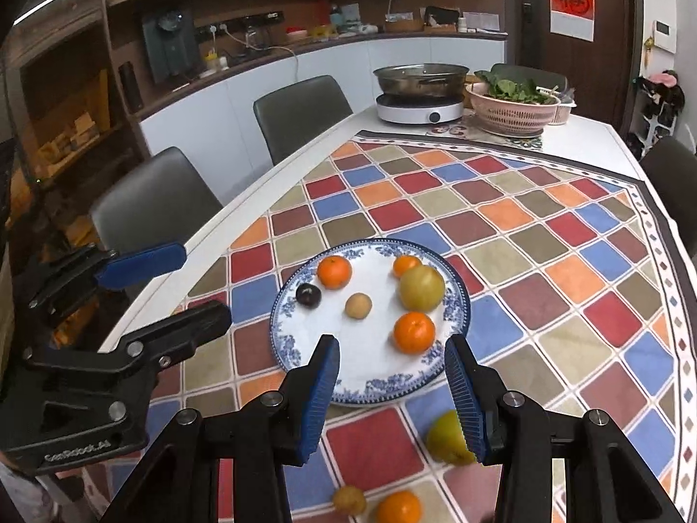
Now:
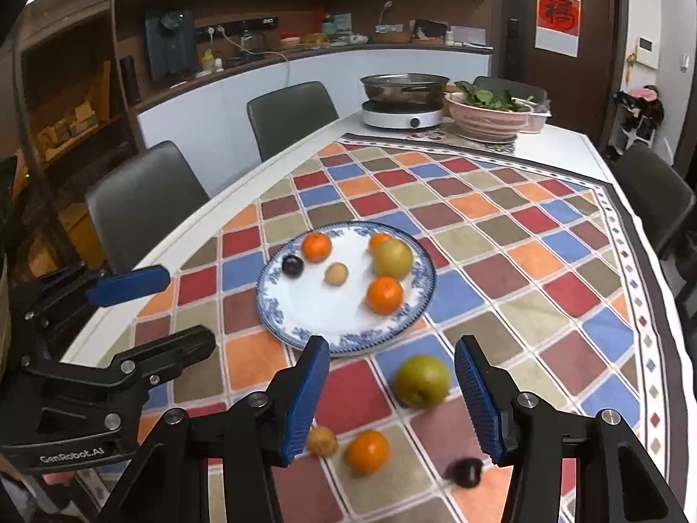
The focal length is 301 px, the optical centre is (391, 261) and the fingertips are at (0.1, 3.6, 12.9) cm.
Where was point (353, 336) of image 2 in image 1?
[380, 382]
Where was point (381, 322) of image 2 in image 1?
[411, 365]
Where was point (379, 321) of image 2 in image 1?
[408, 363]
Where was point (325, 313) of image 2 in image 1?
[347, 352]
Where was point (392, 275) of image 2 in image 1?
[422, 309]
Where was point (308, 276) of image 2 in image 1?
[326, 307]
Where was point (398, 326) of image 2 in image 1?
[430, 370]
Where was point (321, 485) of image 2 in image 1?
out of view
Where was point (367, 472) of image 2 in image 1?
out of view
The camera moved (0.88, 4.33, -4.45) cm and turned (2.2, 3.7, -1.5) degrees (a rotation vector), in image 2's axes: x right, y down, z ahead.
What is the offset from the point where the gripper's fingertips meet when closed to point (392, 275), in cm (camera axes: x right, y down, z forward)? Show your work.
Match in image 1: (422, 309)
Lens distortion: small
Corrected for the turn = (422, 309) rotated by (-2.2, -3.7, 1.5) degrees = (401, 321)
Shift in y = 321 − 275 = 46 px
Pixels from centre = 321 − 261 = 60 px
Depth = (focal length × move down − pixels from centre × move ahead) ÷ shift = (301 × 4.33 − 60 × (-4.45)) ÷ 46 = (1303.33 − (-267)) ÷ 46 = 1570.33 ÷ 46 = 34.1 cm
Right of the camera = (x − centre x) × depth ÷ focal length = (392 − 391) × 34.1 ÷ 301 = 0.1 cm
Down from the camera = (y − centre y) × depth ÷ focal length = (275 − 261) × 34.1 ÷ 301 = 1.6 cm
From the fingertips = (right, down, depth) − fingertips = (0.1, 1.6, 34.1) − (0.1, 3.6, 12.9) = (0.0, -2.0, 21.2) cm
If I closed now, would that point be between the fingertips? no
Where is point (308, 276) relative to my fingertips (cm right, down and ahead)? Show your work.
Match in image 1: (326, 307)
Lens distortion: small
Corrected for the turn = (326, 307) rotated by (-2.2, -3.7, 1.5) degrees = (303, 318)
Shift in y = 318 − 276 = 42 px
Pixels from centre = 318 − 261 = 57 px
Depth = (focal length × move down − pixels from centre × move ahead) ÷ shift = (301 × 4.33 − 57 × (-4.45)) ÷ 42 = (1303.33 − (-253.65)) ÷ 42 = 1556.98 ÷ 42 = 37.1 cm
Right of the camera ≈ -10.6 cm
Down from the camera ≈ 1.8 cm
From the fingertips = (right, down, depth) − fingertips = (-10.6, 1.8, 37.1) − (0.1, 3.6, 12.9) = (-10.7, -1.8, 24.2) cm
If I closed now, would that point be between the fingertips? no
